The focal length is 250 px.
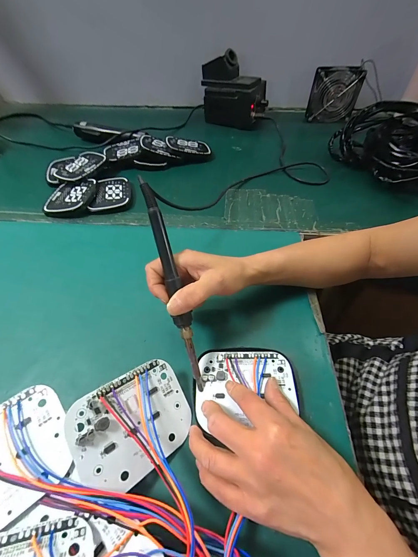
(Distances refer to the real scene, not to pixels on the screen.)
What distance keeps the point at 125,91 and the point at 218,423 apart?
0.995 m

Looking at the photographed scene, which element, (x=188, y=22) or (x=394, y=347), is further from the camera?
(x=188, y=22)

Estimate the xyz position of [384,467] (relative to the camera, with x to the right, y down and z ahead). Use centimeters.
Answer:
(21.6, 23.3, 30.7)

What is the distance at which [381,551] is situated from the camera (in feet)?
0.514

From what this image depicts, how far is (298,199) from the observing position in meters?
0.494

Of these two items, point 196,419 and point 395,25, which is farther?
point 395,25

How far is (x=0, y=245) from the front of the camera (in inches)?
16.33

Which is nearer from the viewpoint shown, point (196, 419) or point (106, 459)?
point (106, 459)

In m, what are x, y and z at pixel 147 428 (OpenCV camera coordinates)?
(-0.056, 0.135, 0.224)

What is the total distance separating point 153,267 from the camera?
251 millimetres

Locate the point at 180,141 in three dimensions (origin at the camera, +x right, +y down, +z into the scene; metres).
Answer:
(-0.069, -0.328, 0.596)

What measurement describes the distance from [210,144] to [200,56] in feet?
0.743

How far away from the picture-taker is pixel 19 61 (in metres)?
0.783

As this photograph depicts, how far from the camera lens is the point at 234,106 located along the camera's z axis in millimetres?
672

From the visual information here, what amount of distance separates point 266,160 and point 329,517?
63.2cm

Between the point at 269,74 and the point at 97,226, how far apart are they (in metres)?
0.645

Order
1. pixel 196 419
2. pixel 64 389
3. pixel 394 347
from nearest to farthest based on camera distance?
1. pixel 196 419
2. pixel 64 389
3. pixel 394 347

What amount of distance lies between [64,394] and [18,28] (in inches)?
40.40

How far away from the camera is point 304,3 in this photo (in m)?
0.472

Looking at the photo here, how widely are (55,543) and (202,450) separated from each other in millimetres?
110

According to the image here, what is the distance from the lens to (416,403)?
303mm

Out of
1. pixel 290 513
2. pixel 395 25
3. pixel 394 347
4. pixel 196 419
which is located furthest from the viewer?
pixel 395 25

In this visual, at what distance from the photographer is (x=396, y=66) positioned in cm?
74.9
